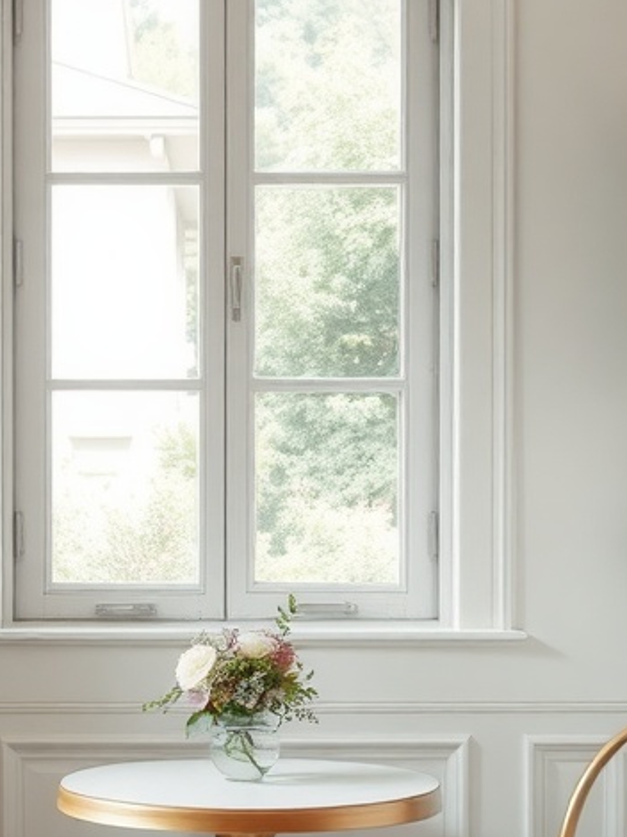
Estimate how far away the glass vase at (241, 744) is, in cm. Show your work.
Edge pixels: (210, 747), (280, 747)
Physical size ≈ 11.8 cm
Apparent size = 280 - 210 = 70 px
Focal length ≈ 1710 px
Depth = focal length * physical size / apparent size = 1710 * 11.8 / 70 = 288.3 cm
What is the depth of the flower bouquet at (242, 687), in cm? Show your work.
Edge pixels: (297, 606), (185, 730)
Physical size ≈ 27.8 cm
Apparent size = sqrt((297 - 185)^2 + (730 - 606)^2) = 167 px
Depth = focal length * physical size / apparent size = 1710 * 27.8 / 167 = 284.7 cm
